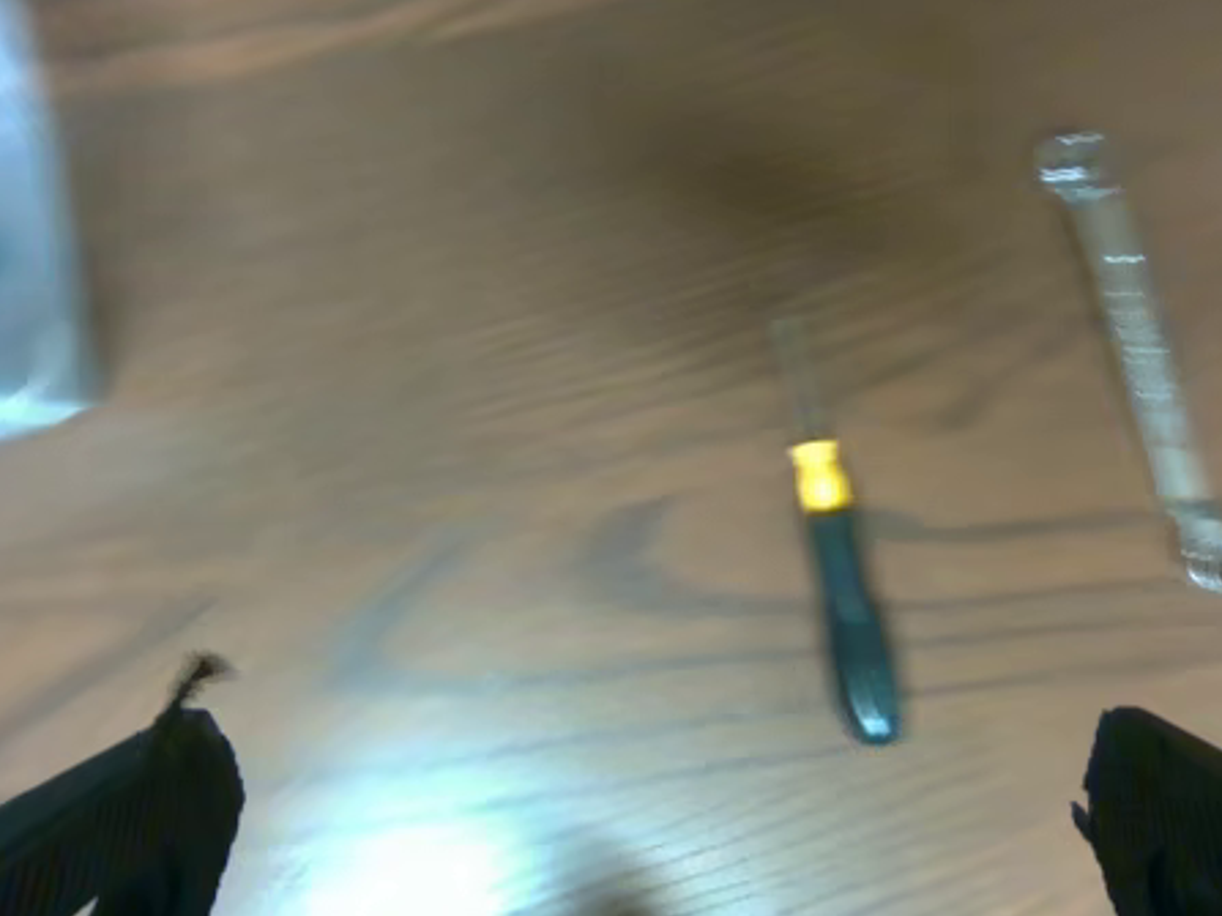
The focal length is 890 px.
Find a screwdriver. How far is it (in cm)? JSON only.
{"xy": [859, 643], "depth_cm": 28.4}
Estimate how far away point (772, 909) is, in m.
0.292
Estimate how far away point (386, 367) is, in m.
0.308
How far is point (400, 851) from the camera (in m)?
0.294
